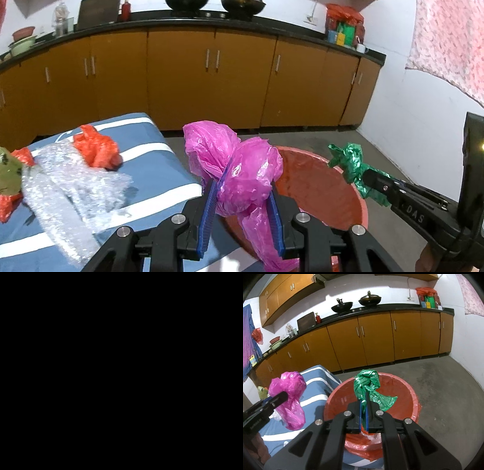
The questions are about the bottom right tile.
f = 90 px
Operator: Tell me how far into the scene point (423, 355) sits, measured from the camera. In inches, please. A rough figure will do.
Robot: 45 inches
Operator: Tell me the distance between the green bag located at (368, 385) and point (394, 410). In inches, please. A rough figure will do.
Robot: 12 inches
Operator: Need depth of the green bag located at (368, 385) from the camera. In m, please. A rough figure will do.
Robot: 0.14 metres
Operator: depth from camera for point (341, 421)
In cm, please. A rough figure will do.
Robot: 7 centimetres
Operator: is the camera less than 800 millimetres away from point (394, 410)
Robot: Yes
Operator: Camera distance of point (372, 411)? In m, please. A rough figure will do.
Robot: 0.08 metres
